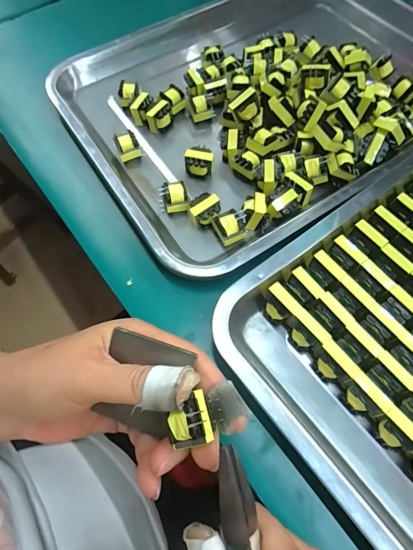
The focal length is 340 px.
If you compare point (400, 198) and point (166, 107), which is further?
point (166, 107)

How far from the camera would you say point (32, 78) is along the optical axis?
1.292 feet

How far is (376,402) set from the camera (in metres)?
0.193

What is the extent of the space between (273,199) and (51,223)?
110.0 cm

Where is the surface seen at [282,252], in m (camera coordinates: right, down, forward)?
(0.054, -0.016, 0.240)

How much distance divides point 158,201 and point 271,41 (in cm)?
22.3

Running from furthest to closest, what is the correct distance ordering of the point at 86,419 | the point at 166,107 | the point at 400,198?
the point at 166,107 > the point at 400,198 > the point at 86,419

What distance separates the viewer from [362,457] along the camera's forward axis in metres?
0.199

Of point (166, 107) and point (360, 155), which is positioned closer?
point (360, 155)

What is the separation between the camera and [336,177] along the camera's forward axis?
0.278 m

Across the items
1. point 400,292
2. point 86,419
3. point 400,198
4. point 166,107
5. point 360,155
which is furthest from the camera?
point 166,107

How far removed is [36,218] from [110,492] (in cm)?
107.3

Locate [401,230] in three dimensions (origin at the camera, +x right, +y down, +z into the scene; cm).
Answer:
(13.8, -3.2, 24.3)

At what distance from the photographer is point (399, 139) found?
0.288m

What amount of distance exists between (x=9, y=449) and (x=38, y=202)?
98.2cm

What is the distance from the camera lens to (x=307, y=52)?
0.320 meters

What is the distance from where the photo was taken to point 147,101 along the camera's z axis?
12.59 inches

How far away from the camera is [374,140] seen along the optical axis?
0.910ft

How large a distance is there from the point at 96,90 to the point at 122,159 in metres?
0.118

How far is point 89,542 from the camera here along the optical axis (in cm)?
25.3

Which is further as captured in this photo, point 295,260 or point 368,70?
point 368,70

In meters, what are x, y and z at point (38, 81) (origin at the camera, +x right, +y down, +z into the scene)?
(-0.194, -0.223, 0.395)

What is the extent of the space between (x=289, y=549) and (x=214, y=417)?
0.060 metres
